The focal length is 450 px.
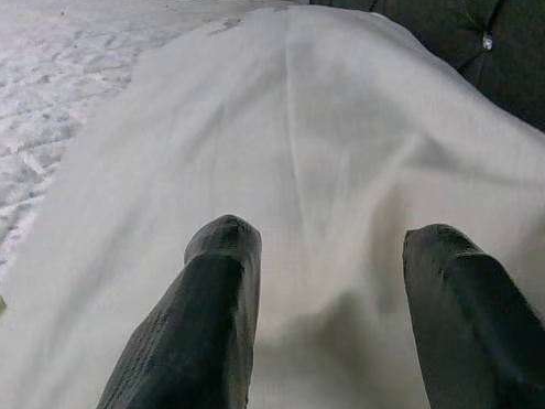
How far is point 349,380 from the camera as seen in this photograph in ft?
0.365

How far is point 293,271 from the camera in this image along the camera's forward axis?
0.478ft

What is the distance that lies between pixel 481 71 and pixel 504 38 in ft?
0.114

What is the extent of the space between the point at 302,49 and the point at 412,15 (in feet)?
0.830

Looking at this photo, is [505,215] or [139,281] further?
[139,281]

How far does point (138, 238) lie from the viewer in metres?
0.197

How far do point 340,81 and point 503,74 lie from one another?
14.9 cm

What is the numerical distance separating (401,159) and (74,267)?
5.42 inches

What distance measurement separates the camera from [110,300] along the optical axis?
0.177 meters

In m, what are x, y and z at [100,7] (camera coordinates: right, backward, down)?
(-0.321, -0.875, -0.369)

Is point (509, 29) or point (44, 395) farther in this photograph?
point (509, 29)

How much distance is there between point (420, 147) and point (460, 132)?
0.052ft

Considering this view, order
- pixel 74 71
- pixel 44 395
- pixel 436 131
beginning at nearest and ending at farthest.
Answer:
pixel 44 395 < pixel 436 131 < pixel 74 71

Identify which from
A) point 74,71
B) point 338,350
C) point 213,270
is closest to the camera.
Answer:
point 213,270

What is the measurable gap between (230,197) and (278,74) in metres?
0.111

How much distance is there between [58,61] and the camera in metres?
0.647

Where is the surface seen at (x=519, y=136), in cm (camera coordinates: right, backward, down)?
(8.6, -15.2, -2.4)

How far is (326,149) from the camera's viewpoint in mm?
194

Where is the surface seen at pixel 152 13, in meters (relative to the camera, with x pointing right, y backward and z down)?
(-0.234, -0.909, -0.373)

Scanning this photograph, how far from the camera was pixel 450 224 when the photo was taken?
0.434ft

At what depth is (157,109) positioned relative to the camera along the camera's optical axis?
10.75 inches

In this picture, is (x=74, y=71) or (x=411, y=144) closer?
(x=411, y=144)

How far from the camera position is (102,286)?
0.181 m
